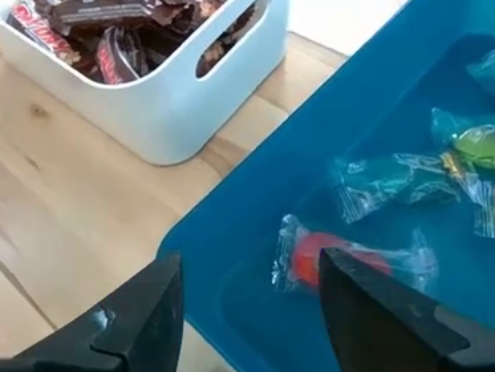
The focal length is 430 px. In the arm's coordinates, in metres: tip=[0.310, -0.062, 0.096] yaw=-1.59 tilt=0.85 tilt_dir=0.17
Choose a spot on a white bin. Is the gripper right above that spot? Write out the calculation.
White bin: at (163, 112)
Where the gripper would land: (290, 339)
Gap right in the picture ≈ -0.050 m
Gap up in the picture ≈ 0.095 m
Picture right, in the arm's axes = (cos(yaw), sin(yaw)) = (cos(-1.59), sin(-1.59)) = (-0.019, -1.000)
Picture up, in the arm's axes = (-sin(yaw), cos(yaw)) = (1.000, -0.019)
Move = gap right × picture right + gap up × picture up = -0.050 × (-0.019, -1.000) + 0.095 × (1.000, -0.019) = (0.096, 0.048) m
Target = tip + move = (0.310, -0.062) + (0.096, 0.048) = (0.406, -0.014) m
Length of the move = √(0.096² + 0.048²) = 0.107 m
Lined up (within 0.02 m)? 0.107 ≥ 0.02, so no
